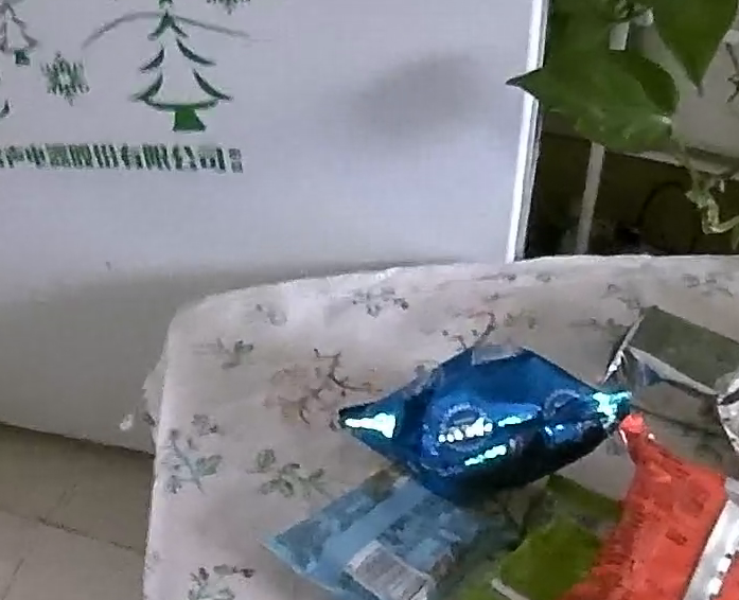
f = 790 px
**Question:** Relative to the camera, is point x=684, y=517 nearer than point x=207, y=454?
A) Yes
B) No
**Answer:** A

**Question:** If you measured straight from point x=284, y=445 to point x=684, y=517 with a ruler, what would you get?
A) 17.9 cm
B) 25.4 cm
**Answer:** A

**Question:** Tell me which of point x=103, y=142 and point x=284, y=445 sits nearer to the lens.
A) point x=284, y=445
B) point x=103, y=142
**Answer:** A

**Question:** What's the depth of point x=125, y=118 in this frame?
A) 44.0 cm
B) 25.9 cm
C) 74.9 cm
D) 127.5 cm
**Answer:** A

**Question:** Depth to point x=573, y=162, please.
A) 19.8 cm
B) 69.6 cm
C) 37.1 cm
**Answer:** B

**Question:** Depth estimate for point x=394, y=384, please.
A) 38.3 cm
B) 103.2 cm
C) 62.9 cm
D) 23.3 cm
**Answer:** A

